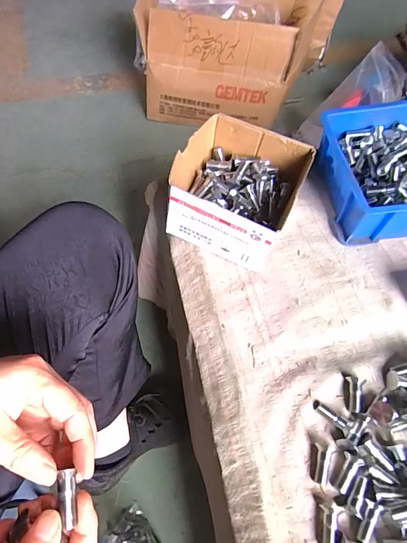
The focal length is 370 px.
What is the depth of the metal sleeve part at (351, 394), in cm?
37.7
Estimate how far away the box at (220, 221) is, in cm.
46.1
